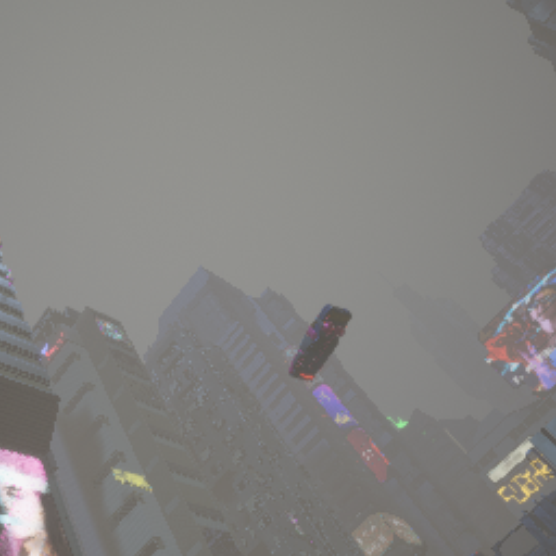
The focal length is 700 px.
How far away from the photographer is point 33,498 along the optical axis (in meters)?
45.9

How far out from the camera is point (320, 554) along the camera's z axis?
73977 mm

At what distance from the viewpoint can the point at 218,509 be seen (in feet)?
231

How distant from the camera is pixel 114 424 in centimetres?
7582

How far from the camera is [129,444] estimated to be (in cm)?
7448
